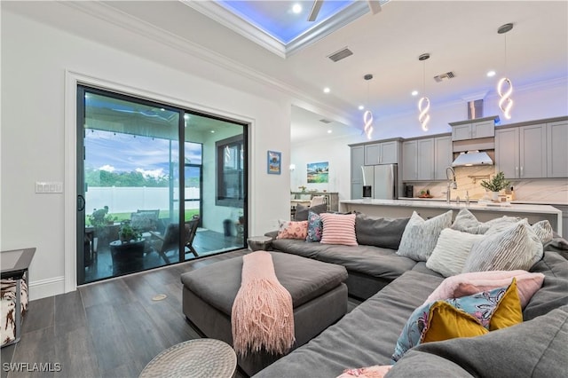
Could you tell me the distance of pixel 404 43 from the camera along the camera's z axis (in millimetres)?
3424

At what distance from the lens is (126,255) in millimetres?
3111

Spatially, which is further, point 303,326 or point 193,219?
point 193,219

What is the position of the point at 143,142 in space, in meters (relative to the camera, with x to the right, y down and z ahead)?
(-1.97, -0.65, 3.26)

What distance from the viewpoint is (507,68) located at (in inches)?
163

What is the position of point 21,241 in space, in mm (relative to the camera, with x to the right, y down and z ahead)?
(-2615, 527, 2324)

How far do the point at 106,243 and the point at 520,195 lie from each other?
753 cm

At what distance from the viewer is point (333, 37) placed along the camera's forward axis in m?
3.30

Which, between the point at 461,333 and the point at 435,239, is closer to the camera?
the point at 461,333

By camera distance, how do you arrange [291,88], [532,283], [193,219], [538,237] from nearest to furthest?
[532,283], [538,237], [193,219], [291,88]

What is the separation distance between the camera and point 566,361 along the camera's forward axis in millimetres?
471

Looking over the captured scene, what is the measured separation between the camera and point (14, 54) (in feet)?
7.54

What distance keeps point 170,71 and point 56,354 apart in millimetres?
3292

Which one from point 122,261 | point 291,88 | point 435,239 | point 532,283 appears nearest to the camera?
point 532,283

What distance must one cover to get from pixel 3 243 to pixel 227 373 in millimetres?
2816

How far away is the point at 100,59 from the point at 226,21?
158cm

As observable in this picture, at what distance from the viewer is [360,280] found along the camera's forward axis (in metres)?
2.35

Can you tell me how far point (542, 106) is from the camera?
15.5 ft

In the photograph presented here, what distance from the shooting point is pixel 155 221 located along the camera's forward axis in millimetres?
3365

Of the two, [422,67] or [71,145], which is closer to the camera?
[71,145]

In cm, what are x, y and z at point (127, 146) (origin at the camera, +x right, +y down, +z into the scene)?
(-210, -57, 313)

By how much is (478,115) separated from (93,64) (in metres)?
7.12

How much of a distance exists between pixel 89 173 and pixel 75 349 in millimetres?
1970
